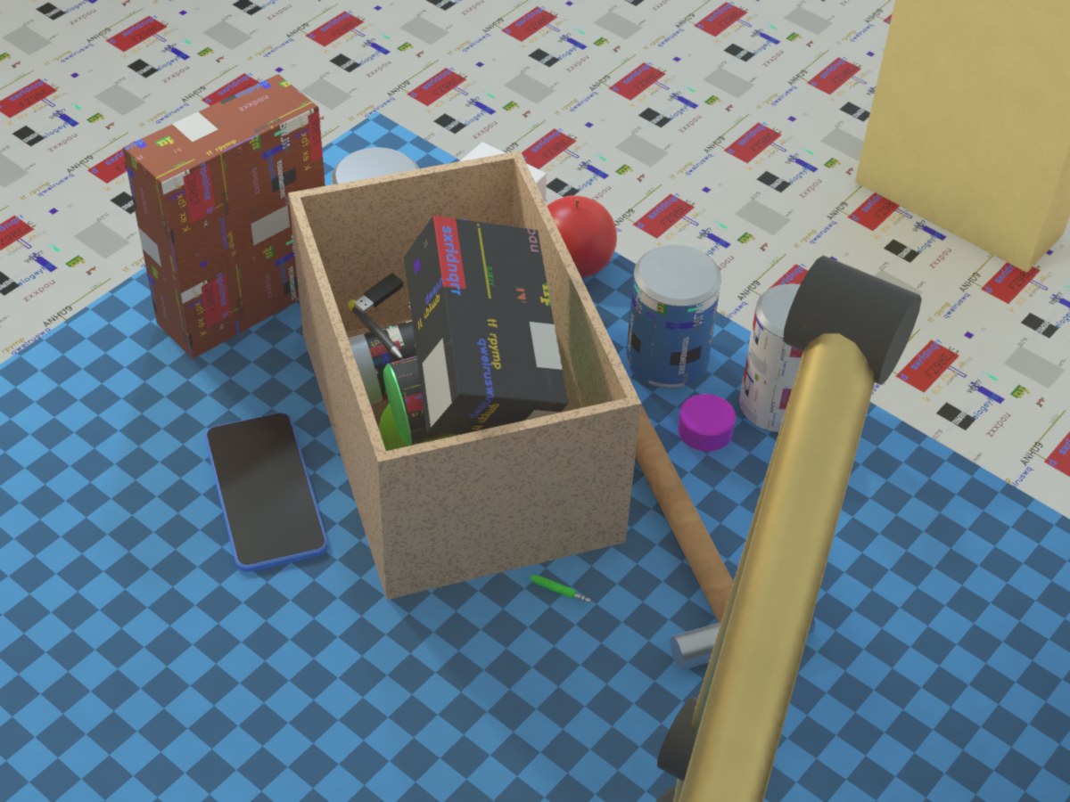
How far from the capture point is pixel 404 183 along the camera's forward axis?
1418 mm

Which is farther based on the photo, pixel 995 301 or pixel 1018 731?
pixel 995 301

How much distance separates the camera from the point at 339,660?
51.07 inches

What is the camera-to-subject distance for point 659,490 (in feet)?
4.568

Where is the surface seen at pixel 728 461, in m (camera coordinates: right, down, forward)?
(0.164, 0.051, 1.441)

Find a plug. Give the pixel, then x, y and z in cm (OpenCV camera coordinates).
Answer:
[558,588], at (1.9, 14.8, 134.0)

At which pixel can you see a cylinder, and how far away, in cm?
(706, 422), 143.9 cm

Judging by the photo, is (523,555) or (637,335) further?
(637,335)

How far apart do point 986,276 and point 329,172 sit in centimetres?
152.1

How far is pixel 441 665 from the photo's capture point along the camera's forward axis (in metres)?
1.297

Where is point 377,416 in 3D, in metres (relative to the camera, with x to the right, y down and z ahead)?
(-0.135, 0.013, 1.459)

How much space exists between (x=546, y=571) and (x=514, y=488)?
107mm

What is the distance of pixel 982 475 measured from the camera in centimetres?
143.9

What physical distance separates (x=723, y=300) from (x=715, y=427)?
1.383m

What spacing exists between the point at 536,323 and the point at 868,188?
1.830m

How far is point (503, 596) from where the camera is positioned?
134.1 cm

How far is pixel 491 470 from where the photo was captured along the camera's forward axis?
4.126 ft

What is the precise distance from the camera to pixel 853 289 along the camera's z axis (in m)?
0.889

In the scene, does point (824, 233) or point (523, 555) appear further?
point (824, 233)
